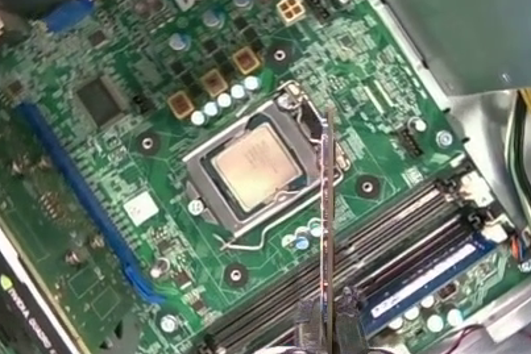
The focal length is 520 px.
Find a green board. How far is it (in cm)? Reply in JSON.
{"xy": [107, 79], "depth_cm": 24.8}
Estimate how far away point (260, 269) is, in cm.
24.9
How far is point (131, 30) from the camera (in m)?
0.248
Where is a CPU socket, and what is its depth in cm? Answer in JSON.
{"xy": [253, 174], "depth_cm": 24.3}
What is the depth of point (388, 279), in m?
0.243
